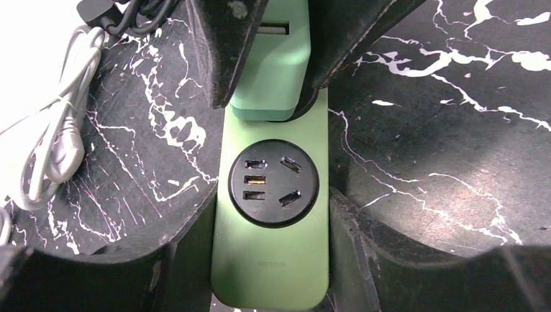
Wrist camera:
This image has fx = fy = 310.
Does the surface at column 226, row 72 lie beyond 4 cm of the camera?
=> yes
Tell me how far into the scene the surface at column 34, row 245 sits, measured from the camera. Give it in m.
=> Its depth is about 0.273 m.
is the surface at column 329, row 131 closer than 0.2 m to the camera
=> yes
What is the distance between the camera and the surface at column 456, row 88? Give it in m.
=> I'd estimate 0.138 m.
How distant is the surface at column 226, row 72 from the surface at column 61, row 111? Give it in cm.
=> Around 24.8 cm, point to point.
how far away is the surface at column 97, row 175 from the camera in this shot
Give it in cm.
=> 25.6 cm, roughly.
